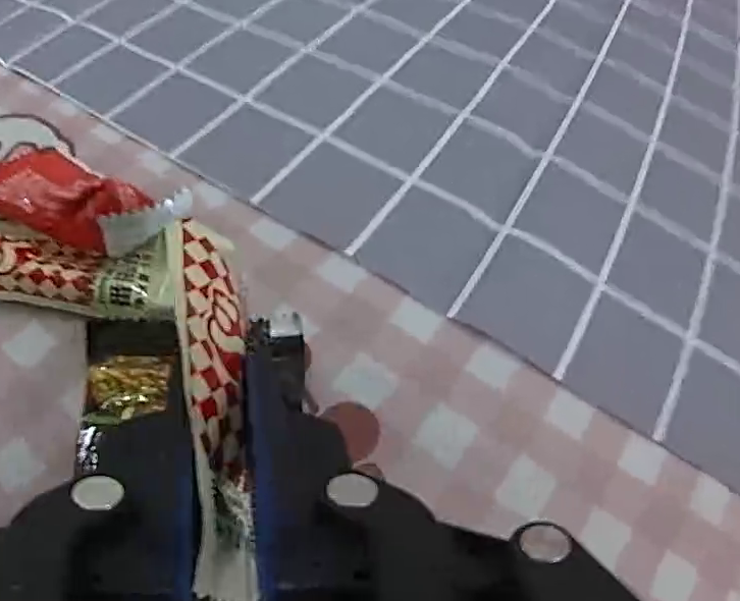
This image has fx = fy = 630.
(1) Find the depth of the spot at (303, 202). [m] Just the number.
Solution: 0.182
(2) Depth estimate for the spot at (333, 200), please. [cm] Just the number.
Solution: 18.4
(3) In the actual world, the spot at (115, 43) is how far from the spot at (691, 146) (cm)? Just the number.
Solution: 23.3
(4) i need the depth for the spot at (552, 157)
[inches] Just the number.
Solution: 8.1
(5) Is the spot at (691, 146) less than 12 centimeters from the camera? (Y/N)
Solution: N.
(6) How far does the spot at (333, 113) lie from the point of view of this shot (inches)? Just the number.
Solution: 8.1
